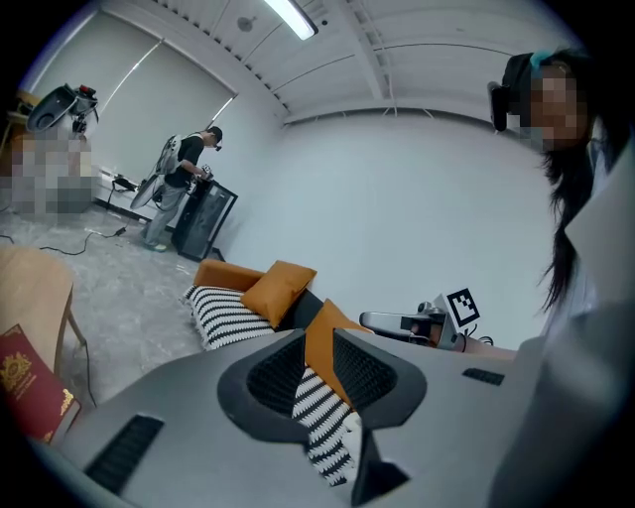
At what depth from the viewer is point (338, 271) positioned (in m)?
1.077

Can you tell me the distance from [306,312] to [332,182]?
117.3 centimetres

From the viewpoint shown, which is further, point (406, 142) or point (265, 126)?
point (265, 126)

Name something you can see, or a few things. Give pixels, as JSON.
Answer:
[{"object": "person", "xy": [183, 189]}]

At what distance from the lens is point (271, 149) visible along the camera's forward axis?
7.566 ft

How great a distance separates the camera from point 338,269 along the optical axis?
1081 mm

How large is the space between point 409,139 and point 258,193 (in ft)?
6.548

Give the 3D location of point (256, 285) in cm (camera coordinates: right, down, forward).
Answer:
(-43.4, 20.5, 100.3)

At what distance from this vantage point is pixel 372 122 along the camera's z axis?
1.302 meters

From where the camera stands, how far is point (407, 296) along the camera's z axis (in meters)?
0.795

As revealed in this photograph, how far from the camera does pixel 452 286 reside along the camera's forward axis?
0.664m

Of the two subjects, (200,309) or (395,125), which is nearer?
(200,309)

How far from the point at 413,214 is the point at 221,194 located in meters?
2.075

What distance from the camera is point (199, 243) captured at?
1702 millimetres

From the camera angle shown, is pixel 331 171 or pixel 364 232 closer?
pixel 364 232

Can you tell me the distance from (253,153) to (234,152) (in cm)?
32.8

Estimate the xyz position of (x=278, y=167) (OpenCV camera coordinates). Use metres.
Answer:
(-0.586, -1.307, 1.984)

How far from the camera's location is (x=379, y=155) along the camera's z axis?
115.3 centimetres
